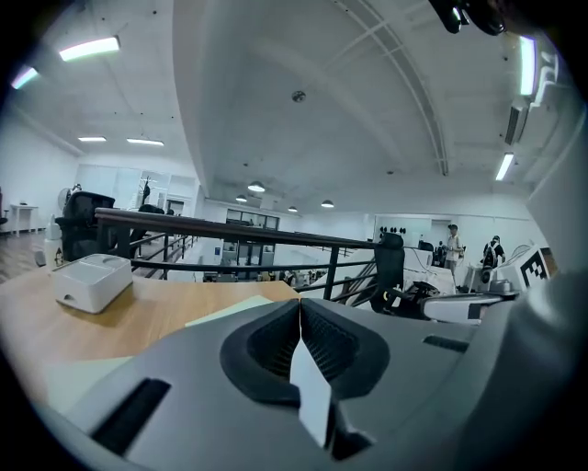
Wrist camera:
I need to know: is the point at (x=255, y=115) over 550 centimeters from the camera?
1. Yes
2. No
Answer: 2.
